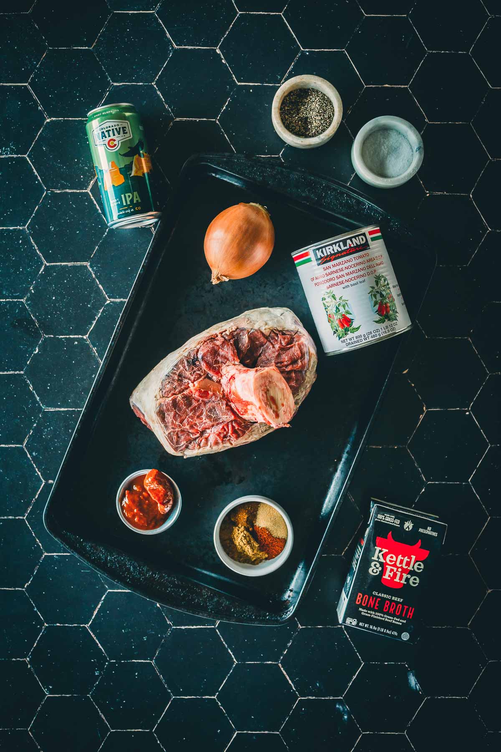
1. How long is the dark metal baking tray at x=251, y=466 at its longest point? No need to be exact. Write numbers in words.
Forty-eight centimetres.
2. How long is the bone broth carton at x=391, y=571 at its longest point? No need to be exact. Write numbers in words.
Thirteen centimetres.
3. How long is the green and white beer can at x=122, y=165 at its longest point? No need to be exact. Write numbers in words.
Twelve centimetres.
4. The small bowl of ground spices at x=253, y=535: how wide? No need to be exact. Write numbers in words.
Eight centimetres.
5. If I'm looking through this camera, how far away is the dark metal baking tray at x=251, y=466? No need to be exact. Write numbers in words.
Fifty-five centimetres.
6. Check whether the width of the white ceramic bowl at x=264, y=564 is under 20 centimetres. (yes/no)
Yes.
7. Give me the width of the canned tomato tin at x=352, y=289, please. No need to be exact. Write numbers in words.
Ten centimetres.
